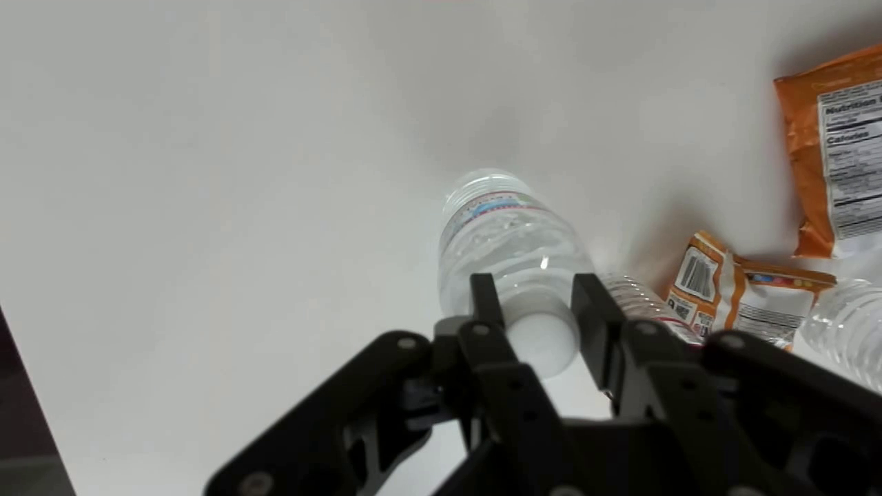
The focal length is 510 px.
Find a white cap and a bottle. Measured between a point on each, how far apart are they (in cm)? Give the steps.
White cap: pixel (540, 321), depth ≈ 15.5 cm
Bottle: pixel (841, 329), depth ≈ 35.6 cm
Gap across the image ≈ 25.2 cm
Depth gap = 35.6 − 15.5 = 20.1 cm
Total distance = √(gap across the image² + depth gap²) = √(25.2² + 20.1²) = 32.2 cm
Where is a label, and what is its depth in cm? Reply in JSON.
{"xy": [500, 200], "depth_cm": 21.7}
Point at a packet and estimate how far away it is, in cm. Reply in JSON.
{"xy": [730, 293], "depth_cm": 36.7}
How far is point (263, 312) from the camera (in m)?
0.411
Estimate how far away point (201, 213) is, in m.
0.388
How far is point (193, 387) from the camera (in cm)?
43.3
